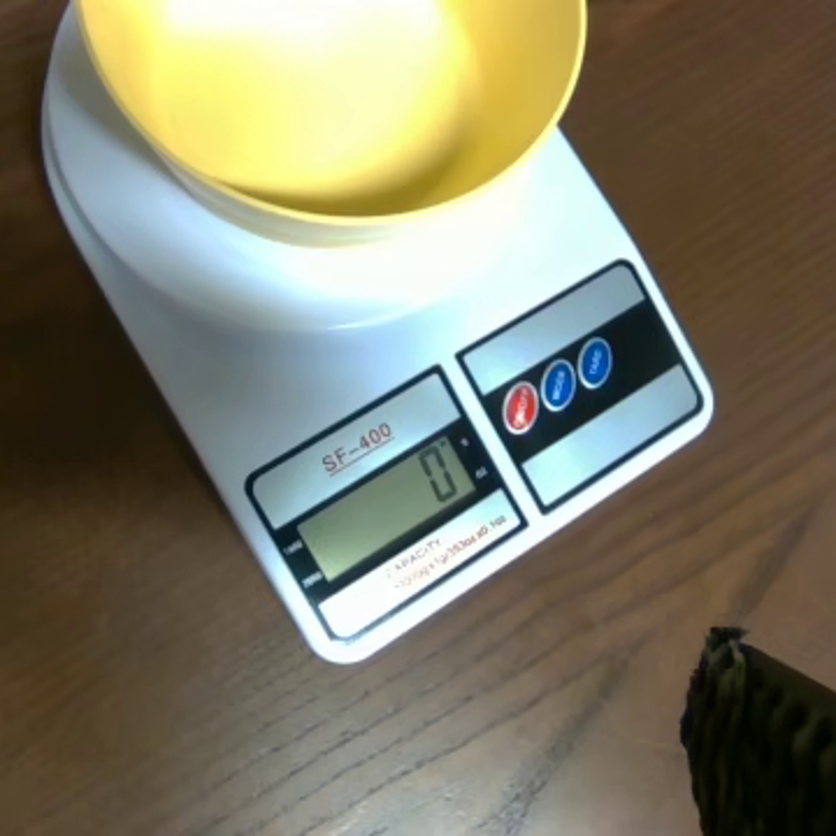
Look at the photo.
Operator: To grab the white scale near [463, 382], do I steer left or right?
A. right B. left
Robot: A
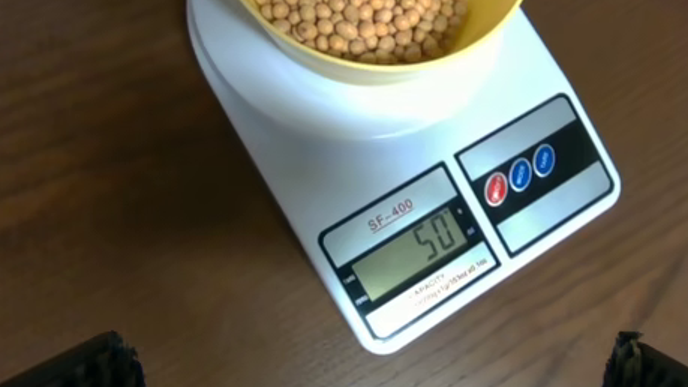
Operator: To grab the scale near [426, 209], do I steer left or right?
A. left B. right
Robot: B
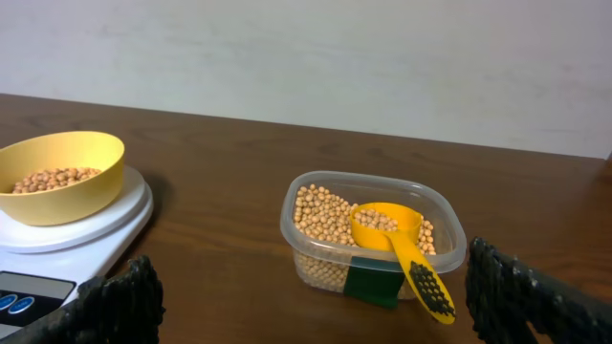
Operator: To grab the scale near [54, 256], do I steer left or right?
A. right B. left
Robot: B
